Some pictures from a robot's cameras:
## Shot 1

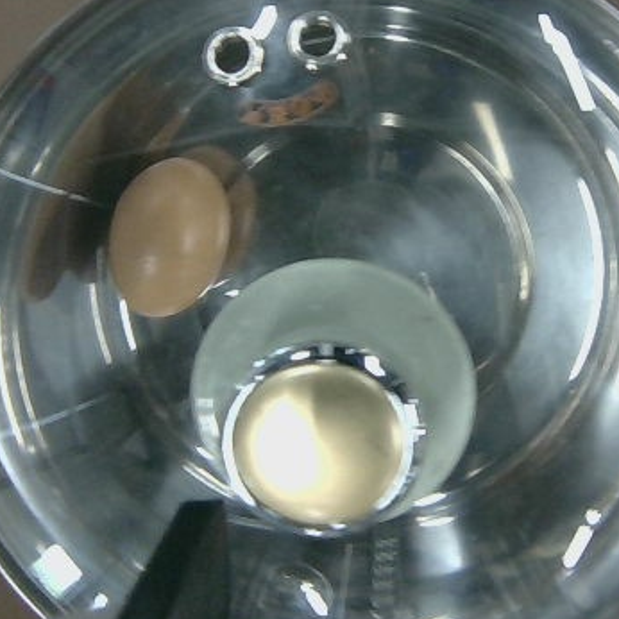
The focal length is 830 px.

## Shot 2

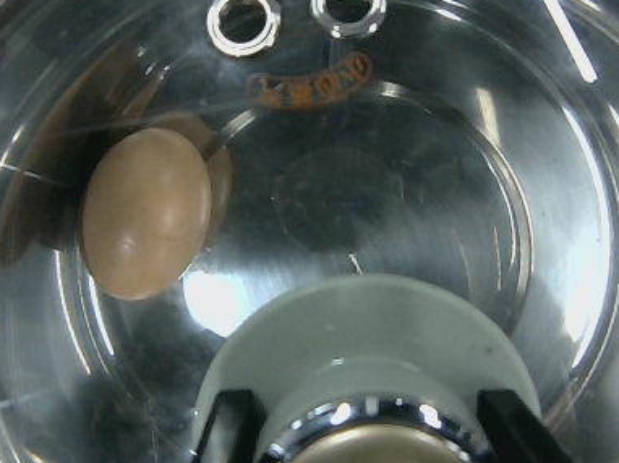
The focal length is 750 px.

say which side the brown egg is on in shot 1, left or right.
left
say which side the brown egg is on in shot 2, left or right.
left
